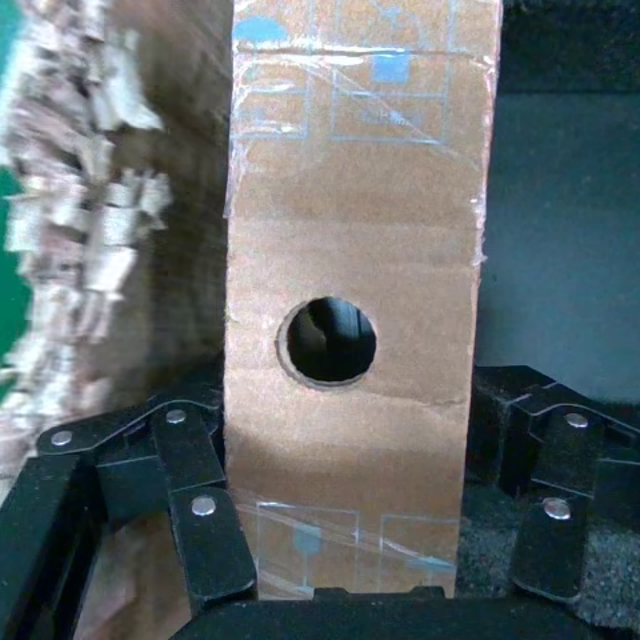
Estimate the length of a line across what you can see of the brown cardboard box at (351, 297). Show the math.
True size ≈ 5.1 cm
Endpoints: (227, 294), (474, 301)
Apparent size = sqrt((474 - 227)^2 + (301 - 294)^2) = 247 px
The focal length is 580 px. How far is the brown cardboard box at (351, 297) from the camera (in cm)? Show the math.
Depth = focal length * true size / apparent size = 580 * 5.1 / 247 = 12.0 cm
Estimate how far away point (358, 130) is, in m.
0.115
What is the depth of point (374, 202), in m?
0.116
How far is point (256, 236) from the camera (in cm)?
12.0
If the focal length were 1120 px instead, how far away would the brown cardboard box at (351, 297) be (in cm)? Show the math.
Depth = focal length * true size / apparent size = 1120 * 5.1 / 247 = 23.1 cm
